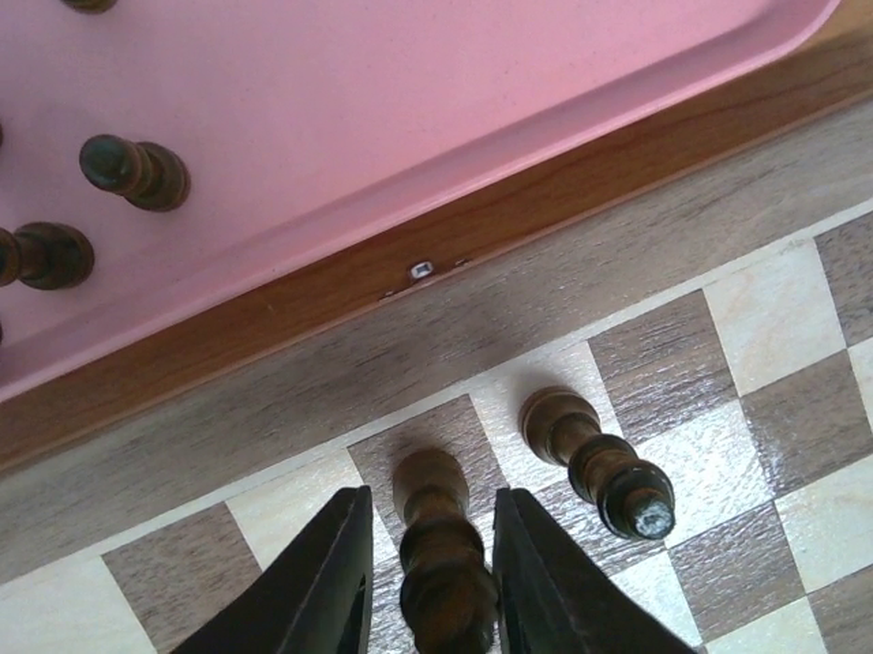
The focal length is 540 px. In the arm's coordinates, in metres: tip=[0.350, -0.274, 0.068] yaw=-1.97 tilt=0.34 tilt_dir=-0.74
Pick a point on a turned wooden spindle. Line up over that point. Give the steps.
Turned wooden spindle: at (629, 489)
Going straight down, the gripper lands at: (435, 521)
Gap right in the image ≈ 0.029 m
Gap up in the image ≈ 0.010 m
Image right, in the arm's axes = (cos(yaw), sin(yaw)) = (cos(-1.97), sin(-1.97)) = (-0.389, -0.921)
Image up, in the arm's axes = (-sin(yaw), cos(yaw)) = (0.921, -0.389)
Move = gap right × image right + gap up × image up = 0.029 × (-0.389, -0.921) + 0.010 × (0.921, -0.389) = (-0.002, -0.031) m
Target = tip + move = (0.350, -0.274) + (-0.002, -0.031) = (0.348, -0.305) m
Distance to move = √((-0.002)² + (-0.031)²) = 0.031 m
Lined up already (within 0.02 m)? 0.031 ≥ 0.02, so no
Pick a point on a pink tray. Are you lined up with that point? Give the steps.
Pink tray: at (322, 121)
Going straight down, the gripper lands at: (435, 521)
Gap right in the image ≈ -0.022 m
Gap up in the image ≈ 0.082 m
Image right, in the arm's axes = (cos(yaw), sin(yaw)) = (cos(-1.97), sin(-1.97)) = (-0.389, -0.921)
Image up, in the arm's axes = (-sin(yaw), cos(yaw)) = (0.921, -0.389)
Move = gap right × image right + gap up × image up = -0.022 × (-0.389, -0.921) + 0.082 × (0.921, -0.389) = (0.084, -0.012) m
Target = tip + move = (0.350, -0.274) + (0.084, -0.012) = (0.434, -0.286) m
Distance to move = √(0.084² + (-0.012)²) = 0.085 m
Lined up (within 0.02 m)? 0.085 ≥ 0.02, so no
